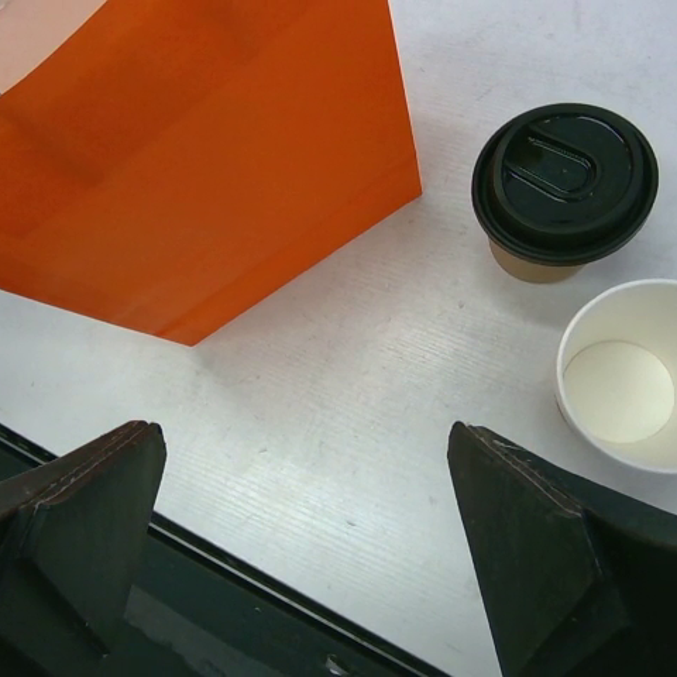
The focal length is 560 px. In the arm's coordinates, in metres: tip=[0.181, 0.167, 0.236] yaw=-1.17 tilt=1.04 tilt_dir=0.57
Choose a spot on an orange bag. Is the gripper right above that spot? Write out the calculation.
Orange bag: at (198, 147)
Spot straight below the gripper: (395, 415)
Offset right in the image ≈ -0.058 m
Offset up in the image ≈ 0.108 m
Image right, in the arm's axes = (cos(yaw), sin(yaw)) = (cos(-1.17), sin(-1.17)) = (0.390, -0.921)
Image up, in the arm's axes = (-sin(yaw), cos(yaw)) = (0.921, 0.390)
Move = offset right · image right + offset up · image up = -0.058 · (0.390, -0.921) + 0.108 · (0.921, 0.390) = (0.077, 0.096) m
Target = tip + move = (0.181, 0.167) + (0.077, 0.096) = (0.258, 0.263) m
Distance to move = √(0.077² + 0.096²) = 0.123 m
Lined up (within 0.02 m)? 0.123 ≥ 0.02, so no
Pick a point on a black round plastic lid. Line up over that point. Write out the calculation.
Black round plastic lid: at (564, 179)
Spot straight below the gripper: (395, 415)
Offset right in the image ≈ 0.098 m
Offset up in the image ≈ 0.115 m
Image right, in the arm's axes = (cos(yaw), sin(yaw)) = (cos(-1.17), sin(-1.17)) = (0.390, -0.921)
Image up, in the arm's axes = (-sin(yaw), cos(yaw)) = (0.921, 0.390)
Move = offset right · image right + offset up · image up = 0.098 · (0.390, -0.921) + 0.115 · (0.921, 0.390) = (0.144, -0.045) m
Target = tip + move = (0.181, 0.167) + (0.144, -0.045) = (0.325, 0.122) m
Distance to move = √(0.144² + (-0.045)²) = 0.151 m
Lined up to begin with (within 0.02 m)? 0.151 ≥ 0.02, so no
